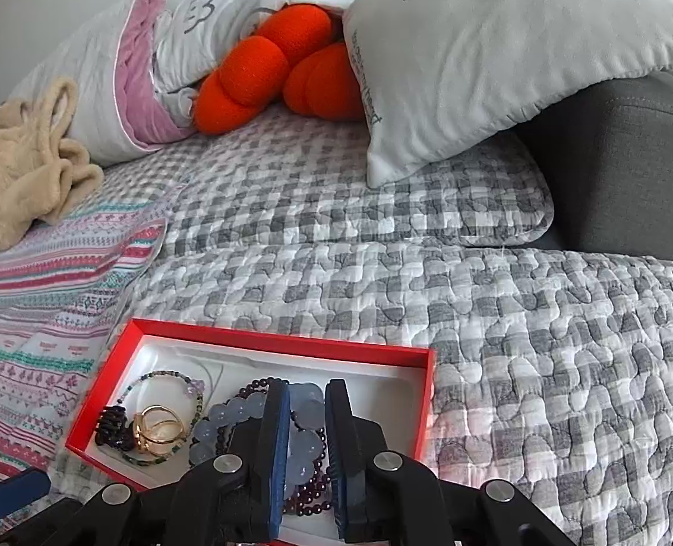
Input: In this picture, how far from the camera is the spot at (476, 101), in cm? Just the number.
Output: 27.2
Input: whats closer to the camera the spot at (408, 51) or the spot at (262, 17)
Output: spot at (408, 51)
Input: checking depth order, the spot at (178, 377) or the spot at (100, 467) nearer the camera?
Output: spot at (100, 467)
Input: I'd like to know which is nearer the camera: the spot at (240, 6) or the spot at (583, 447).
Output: spot at (583, 447)
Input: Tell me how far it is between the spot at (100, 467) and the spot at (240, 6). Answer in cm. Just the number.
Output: 77.9
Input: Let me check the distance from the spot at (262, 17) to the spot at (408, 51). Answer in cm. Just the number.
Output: 41.6
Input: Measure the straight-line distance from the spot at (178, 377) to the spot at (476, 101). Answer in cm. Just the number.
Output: 30.7
